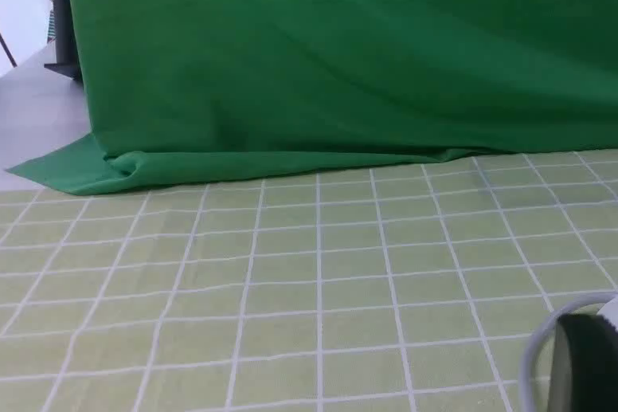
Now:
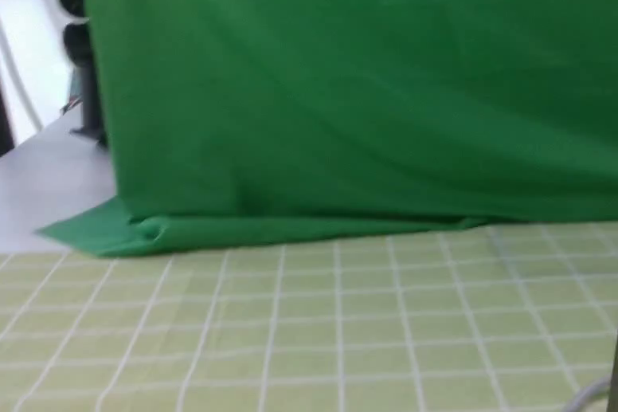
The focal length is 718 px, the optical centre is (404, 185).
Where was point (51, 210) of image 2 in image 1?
[24, 148]
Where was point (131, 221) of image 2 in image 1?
[105, 157]
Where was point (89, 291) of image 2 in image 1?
[63, 229]
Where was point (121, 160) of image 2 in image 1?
[94, 93]
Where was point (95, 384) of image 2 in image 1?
[69, 322]
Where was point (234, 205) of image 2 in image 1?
[212, 139]
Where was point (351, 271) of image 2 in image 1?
[331, 204]
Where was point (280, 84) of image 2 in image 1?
[252, 11]
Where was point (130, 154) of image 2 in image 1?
[103, 86]
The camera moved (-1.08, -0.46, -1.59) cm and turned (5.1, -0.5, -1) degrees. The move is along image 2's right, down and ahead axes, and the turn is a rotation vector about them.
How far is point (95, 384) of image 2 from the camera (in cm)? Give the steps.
Same point in image 1: (69, 322)
Lens distortion: small
Corrected for the turn = (69, 322) rotated by (-5.1, 0.5, 1) degrees = (67, 383)
Shift in x = 67 − 95 = -28 px
Pixels from centre = 67 − 404 = -337 px
Depth = (focal length × move right − pixels from centre × move ahead) / shift = (718 × (-1.08) − (-337) × (-1.59)) / (-28) = (-775.44 − 535.83) / (-28) = -1311.27 / (-28) = 46.8 cm
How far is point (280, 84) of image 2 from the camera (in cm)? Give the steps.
Same point in image 1: (252, 11)
Lens distortion: small
Corrected for the turn = (252, 11) rotated by (-5.1, 0.5, 1) degrees = (264, 75)
Shift in x = 264 − 280 = -16 px
Pixels from centre = 264 − 404 = -140 px
Depth = (focal length × move right − pixels from centre × move ahead) / shift = (718 × (-1.08) − (-140) × (-1.59)) / (-16) = (-775.44 − 222.6) / (-16) = -998.04 / (-16) = 62.4 cm
